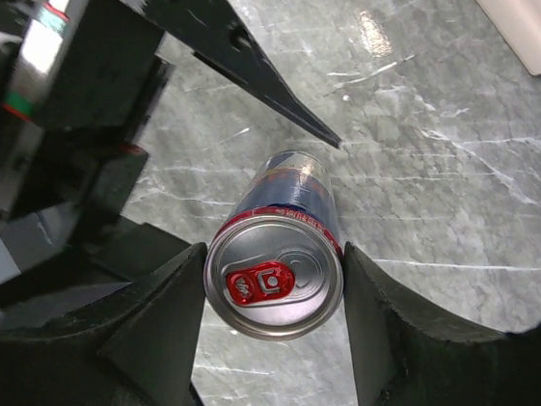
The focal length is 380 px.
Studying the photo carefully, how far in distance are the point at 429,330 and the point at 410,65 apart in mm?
267

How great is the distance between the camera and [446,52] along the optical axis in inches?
10.93

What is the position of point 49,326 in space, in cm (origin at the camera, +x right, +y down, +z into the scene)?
(-4.1, 2.3, 7.2)

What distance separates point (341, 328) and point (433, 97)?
0.713 feet

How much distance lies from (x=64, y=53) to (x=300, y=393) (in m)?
0.37

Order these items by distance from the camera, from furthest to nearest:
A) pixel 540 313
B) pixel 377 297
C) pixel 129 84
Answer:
pixel 540 313
pixel 129 84
pixel 377 297

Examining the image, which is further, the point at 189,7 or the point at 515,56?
the point at 515,56

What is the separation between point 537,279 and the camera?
0.30 meters

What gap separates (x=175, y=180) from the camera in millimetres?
352

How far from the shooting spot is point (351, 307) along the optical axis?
0.12 meters

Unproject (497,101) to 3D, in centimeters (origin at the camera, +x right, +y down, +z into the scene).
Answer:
(17.2, -7.7, 27.8)

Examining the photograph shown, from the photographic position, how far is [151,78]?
0.17 m

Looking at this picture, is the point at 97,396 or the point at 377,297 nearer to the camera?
the point at 97,396

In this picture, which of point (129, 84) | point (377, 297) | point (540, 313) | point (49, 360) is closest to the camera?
point (49, 360)

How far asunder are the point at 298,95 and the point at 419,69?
9.5 centimetres

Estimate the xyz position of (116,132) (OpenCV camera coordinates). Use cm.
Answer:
(-7.0, -3.2, 17.4)

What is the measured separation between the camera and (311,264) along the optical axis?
0.439 feet

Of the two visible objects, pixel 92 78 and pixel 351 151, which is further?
pixel 351 151

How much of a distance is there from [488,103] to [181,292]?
274 mm

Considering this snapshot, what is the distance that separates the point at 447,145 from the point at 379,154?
0.175ft

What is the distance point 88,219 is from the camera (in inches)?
6.62

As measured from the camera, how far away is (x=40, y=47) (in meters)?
0.10

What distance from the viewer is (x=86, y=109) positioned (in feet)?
0.40
